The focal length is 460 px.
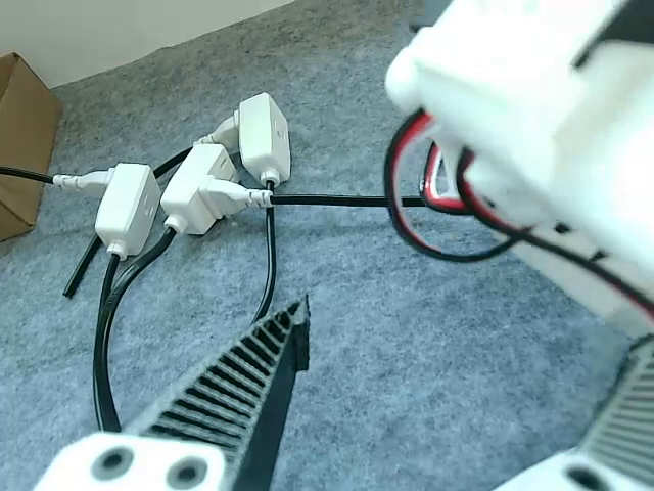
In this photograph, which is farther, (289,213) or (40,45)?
(40,45)

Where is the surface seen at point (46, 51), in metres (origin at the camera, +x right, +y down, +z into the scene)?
(-0.235, -0.163, 0.389)

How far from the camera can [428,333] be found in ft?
0.631

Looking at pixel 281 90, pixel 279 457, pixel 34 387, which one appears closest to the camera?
pixel 279 457

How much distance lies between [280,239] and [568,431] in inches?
5.96

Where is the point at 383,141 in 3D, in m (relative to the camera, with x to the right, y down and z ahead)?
(0.033, -0.060, 0.265)

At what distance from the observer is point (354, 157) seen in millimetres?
264

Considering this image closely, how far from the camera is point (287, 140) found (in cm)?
27.0

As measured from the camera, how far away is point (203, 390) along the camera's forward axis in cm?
9.0

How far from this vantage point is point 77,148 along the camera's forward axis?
0.344m

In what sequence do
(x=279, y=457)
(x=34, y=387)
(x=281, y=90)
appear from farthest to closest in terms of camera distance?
1. (x=281, y=90)
2. (x=34, y=387)
3. (x=279, y=457)

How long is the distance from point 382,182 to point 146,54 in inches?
10.87

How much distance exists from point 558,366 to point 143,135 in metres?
0.296

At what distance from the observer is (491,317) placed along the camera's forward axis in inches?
7.45

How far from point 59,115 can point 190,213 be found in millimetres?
216

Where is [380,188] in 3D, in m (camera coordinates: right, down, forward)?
(0.029, -0.030, 0.245)

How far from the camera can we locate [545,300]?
0.616ft

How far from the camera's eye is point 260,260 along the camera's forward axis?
23.8 cm

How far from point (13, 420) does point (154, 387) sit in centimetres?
7.5

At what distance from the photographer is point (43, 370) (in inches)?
9.20

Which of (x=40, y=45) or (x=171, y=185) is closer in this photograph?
(x=171, y=185)

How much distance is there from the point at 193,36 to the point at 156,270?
0.243 m
